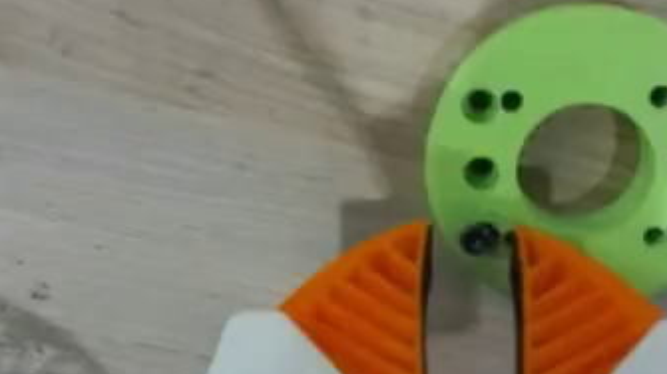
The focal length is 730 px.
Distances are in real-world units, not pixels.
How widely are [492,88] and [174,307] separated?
12.6 cm

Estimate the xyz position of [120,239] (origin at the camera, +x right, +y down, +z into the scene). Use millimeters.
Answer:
(-66, 17, 245)

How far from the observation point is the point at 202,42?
0.223m

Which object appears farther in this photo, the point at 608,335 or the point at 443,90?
the point at 443,90

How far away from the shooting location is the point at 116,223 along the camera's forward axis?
24.3cm

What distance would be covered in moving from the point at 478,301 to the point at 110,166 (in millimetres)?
122

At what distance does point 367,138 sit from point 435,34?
0.037m

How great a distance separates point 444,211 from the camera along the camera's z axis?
19.5 centimetres

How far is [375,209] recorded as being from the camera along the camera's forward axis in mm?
227

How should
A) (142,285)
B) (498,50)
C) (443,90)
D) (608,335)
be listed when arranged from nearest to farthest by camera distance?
(608,335), (498,50), (443,90), (142,285)

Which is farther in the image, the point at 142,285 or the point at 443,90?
the point at 142,285

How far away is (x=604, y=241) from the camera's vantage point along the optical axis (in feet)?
0.681

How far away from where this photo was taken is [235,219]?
0.774 ft

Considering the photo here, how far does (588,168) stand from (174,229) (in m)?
0.131

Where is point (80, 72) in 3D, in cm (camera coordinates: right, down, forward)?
(-7.4, -3.4, 23.2)

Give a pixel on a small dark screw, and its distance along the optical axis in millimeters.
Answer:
[480, 237], 193 millimeters

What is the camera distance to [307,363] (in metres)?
0.151

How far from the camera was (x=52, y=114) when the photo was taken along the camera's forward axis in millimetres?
237
